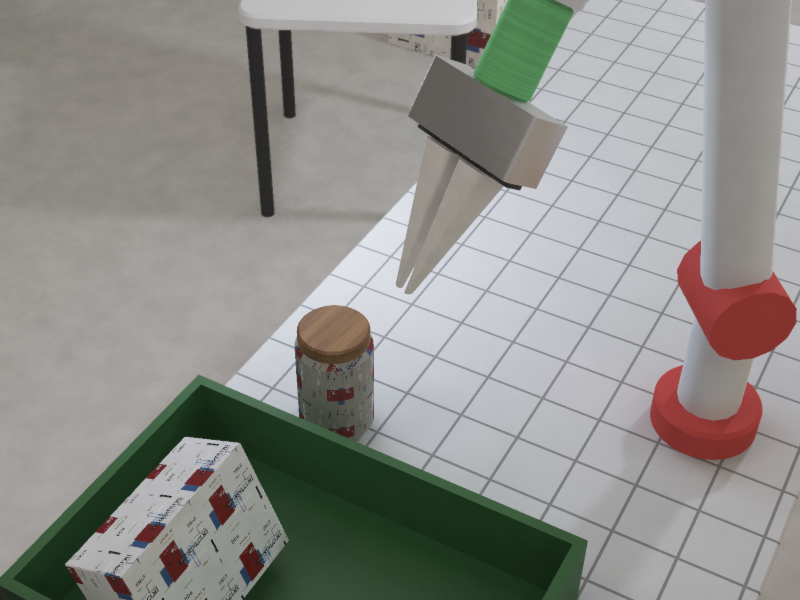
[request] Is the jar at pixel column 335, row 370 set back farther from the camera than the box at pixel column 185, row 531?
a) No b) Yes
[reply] b
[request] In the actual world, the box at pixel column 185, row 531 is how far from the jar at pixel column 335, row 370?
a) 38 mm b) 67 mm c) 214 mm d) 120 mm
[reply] c
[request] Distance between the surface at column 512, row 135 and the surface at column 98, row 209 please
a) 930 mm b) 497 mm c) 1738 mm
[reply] c
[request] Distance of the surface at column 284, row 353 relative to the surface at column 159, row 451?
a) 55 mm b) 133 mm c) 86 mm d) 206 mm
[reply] d
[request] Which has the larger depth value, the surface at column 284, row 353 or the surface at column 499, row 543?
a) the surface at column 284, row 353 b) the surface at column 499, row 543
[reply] a
